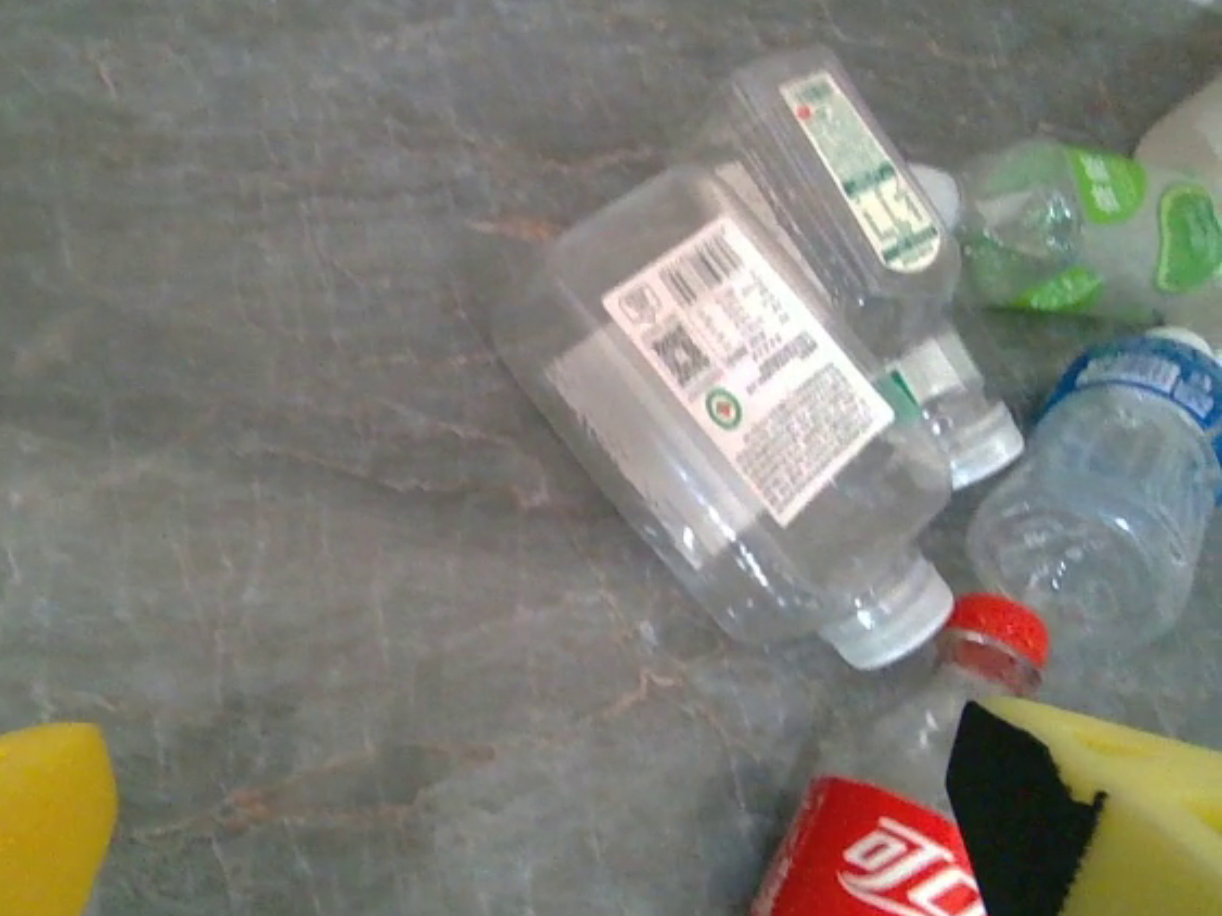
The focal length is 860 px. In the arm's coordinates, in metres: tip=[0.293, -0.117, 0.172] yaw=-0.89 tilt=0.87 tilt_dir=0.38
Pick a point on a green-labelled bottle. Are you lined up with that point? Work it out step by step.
Green-labelled bottle: at (1071, 233)
Going straight down, the gripper lands at: (341, 754)
Offset right in the picture ≈ 0.256 m
Offset up in the picture ≈ 0.185 m
Picture right, in the arm's axes = (cos(yaw), sin(yaw)) = (cos(-0.89), sin(-0.89)) = (0.629, -0.777)
Picture up, in the arm's axes = (-sin(yaw), cos(yaw)) = (0.777, 0.629)
Move = offset right × picture right + offset up × picture up = 0.256 × (0.629, -0.777) + 0.185 × (0.777, 0.629) = (0.305, -0.083) m
Goal = tip + move = (0.293, -0.117) + (0.305, -0.083) = (0.598, -0.200) m
Distance to move = √(0.305² + (-0.083)²) = 0.316 m
Lined up (within 0.02 m)? 0.316 ≥ 0.02, so no
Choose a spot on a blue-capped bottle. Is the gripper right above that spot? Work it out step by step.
Blue-capped bottle: at (1114, 482)
Going straight down, the gripper lands at: (341, 754)
Offset right in the picture ≈ 0.233 m
Offset up in the picture ≈ 0.081 m
Picture right, in the arm's axes = (cos(yaw), sin(yaw)) = (cos(-0.89), sin(-0.89)) = (0.629, -0.777)
Picture up, in the arm's axes = (-sin(yaw), cos(yaw)) = (0.777, 0.629)
Move = offset right × picture right + offset up × picture up = 0.233 × (0.629, -0.777) + 0.081 × (0.777, 0.629) = (0.209, -0.130) m
Goal = tip + move = (0.293, -0.117) + (0.209, -0.130) = (0.502, -0.247) m
Distance to move = √(0.209² + (-0.130)²) = 0.246 m
Lined up (within 0.02 m)? 0.246 ≥ 0.02, so no
